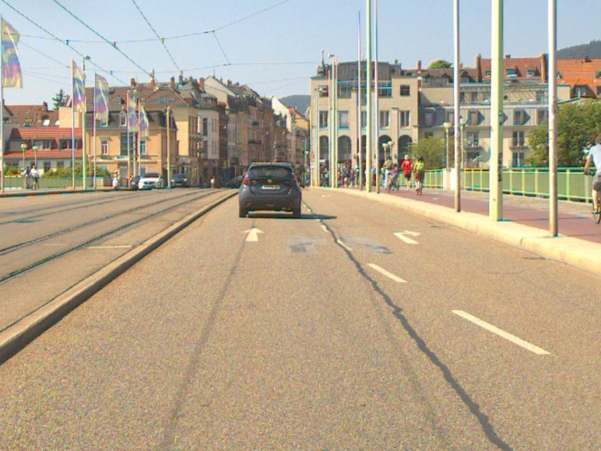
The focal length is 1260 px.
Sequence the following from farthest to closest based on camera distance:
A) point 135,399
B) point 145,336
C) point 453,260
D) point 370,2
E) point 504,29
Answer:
point 370,2
point 504,29
point 453,260
point 145,336
point 135,399

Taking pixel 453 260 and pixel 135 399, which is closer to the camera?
pixel 135 399

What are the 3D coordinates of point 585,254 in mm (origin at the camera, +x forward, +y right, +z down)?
(18483, 4150, 391)

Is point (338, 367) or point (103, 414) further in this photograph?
point (338, 367)

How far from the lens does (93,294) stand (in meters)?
14.1

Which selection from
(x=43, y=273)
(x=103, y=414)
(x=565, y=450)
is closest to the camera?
(x=565, y=450)

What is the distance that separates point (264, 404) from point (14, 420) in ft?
5.27

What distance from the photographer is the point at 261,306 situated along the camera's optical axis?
524 inches

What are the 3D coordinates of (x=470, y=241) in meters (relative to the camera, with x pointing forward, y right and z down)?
(25.16, 3.37, 0.28)

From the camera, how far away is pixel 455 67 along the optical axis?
34.6 metres

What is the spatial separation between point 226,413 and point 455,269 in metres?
10.8

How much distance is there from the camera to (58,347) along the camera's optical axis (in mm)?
10275

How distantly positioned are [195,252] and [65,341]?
1035 centimetres

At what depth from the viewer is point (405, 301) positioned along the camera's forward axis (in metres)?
14.0

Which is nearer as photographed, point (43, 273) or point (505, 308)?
point (505, 308)

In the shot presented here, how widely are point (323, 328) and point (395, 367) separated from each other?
2.15m

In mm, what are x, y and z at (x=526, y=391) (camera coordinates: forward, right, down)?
(8692, 1540, 1072)

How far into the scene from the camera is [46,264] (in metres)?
17.8

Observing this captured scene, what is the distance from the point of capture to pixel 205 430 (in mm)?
7262

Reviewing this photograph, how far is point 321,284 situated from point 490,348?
525cm

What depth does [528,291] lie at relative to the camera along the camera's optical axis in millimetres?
15070

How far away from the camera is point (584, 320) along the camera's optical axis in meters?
12.5

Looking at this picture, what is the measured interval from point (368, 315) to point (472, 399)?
4.53 meters
